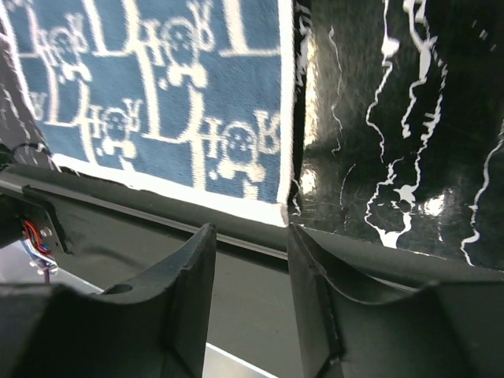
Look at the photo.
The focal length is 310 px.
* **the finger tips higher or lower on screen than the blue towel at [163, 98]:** lower
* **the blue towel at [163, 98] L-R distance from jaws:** left by 6 centimeters
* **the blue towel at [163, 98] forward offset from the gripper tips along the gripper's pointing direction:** 10 centimeters
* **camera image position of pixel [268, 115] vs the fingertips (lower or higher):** higher
